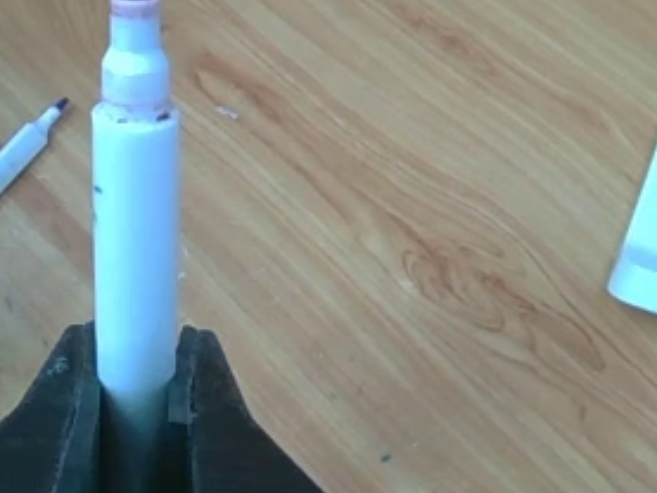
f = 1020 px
Guess how far point <238, 207> is from the lens.
A) 91.0 cm B) 41.7 cm
=> B
Point <356, 77> is how far from the camera?
A) 43.9 cm B) 27.8 cm C) 11.1 cm D) 17.5 cm
=> A
I'd like the distance from the camera to point <518, 86>.
A) 76.7 cm B) 24.4 cm C) 135.9 cm D) 43.3 cm
=> D
Estimate how far from the lens point <501, 287> is.
A) 15.4 cm B) 39.9 cm C) 64.2 cm D) 24.8 cm
=> B
